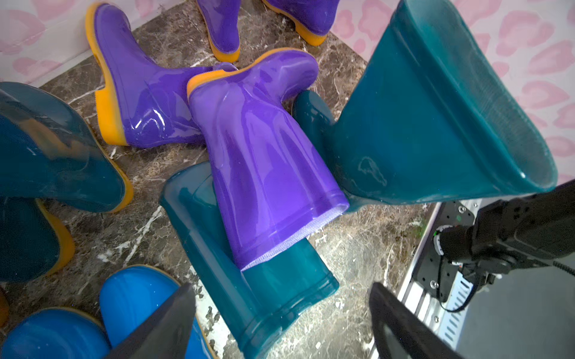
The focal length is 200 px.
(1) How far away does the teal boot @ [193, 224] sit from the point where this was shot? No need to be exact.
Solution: 22 cm
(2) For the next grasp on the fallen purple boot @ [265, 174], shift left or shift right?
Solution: left
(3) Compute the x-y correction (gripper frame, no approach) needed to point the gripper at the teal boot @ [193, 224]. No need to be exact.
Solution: left: 10 cm, down: 6 cm
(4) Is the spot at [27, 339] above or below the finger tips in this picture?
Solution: below
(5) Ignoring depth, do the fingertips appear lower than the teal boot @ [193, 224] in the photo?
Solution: yes
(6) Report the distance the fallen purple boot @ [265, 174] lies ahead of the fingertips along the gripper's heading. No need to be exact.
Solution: 15 cm
